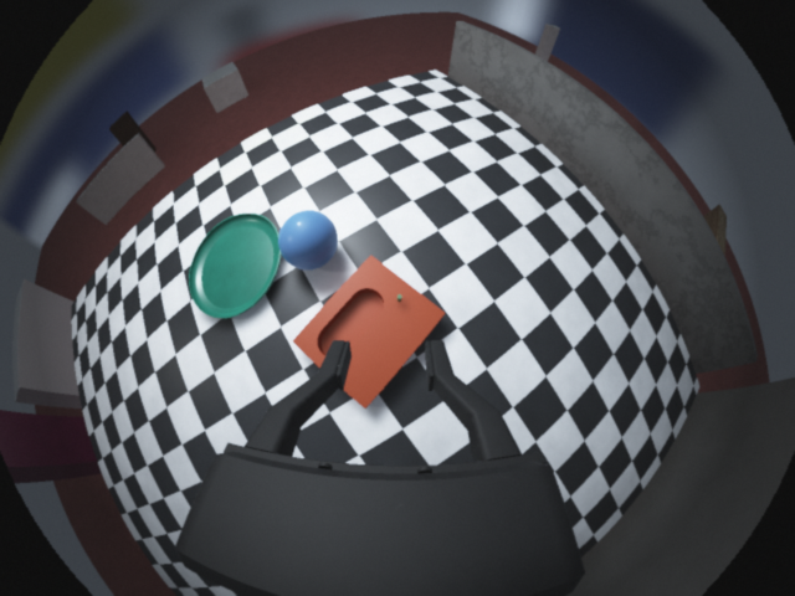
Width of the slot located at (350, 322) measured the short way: 0.036 m
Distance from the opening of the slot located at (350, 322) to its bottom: 0.015 m
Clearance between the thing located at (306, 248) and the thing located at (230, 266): 0.011 m
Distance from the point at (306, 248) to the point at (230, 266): 0.145 m
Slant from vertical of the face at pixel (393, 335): 90 deg
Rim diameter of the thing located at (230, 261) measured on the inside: 0.150 m
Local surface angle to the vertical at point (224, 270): 90 deg
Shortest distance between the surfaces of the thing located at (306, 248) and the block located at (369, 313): 0.032 m
